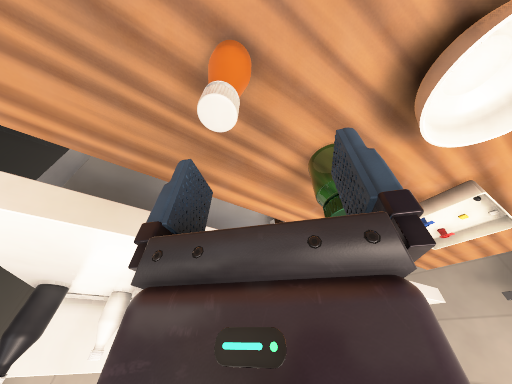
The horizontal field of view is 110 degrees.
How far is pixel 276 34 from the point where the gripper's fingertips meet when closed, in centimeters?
11.6

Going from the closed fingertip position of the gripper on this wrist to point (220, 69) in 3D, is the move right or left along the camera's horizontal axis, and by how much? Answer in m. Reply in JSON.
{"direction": "left", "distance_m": 0.030}

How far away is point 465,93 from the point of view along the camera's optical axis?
0.588 feet

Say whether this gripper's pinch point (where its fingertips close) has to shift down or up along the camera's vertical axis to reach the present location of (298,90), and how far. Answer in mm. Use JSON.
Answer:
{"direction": "up", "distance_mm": 86}

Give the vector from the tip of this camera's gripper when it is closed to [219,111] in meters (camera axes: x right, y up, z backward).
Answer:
(-0.027, 0.028, 0.026)

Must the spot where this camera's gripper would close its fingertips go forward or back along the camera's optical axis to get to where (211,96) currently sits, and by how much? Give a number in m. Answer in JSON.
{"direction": "back", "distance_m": 0.032}

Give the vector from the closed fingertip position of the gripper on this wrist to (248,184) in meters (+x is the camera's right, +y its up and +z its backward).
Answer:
(-0.018, -0.006, -0.166)

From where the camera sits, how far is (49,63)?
16.8cm

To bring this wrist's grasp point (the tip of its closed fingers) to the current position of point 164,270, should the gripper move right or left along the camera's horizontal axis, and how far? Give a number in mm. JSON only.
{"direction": "left", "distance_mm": 40}

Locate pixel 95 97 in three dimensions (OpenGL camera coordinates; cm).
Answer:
(-17.1, 10.1, -19.1)

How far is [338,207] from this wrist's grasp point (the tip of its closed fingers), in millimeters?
101

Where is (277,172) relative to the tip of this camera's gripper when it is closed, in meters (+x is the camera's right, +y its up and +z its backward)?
(0.027, 0.011, -0.145)

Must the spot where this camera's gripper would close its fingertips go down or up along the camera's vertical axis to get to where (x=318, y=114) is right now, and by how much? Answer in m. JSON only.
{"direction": "up", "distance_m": 0.069}

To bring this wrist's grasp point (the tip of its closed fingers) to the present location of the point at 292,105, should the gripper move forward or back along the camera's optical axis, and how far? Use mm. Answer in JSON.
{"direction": "forward", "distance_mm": 67}

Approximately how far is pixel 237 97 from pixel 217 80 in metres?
0.017

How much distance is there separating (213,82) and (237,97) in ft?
0.053

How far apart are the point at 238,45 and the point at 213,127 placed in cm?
8.7

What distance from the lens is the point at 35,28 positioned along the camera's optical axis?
14.9 cm

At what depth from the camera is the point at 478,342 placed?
3.532 feet

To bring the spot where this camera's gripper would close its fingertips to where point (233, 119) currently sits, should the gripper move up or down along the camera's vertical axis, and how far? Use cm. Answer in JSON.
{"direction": "up", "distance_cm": 2.5}
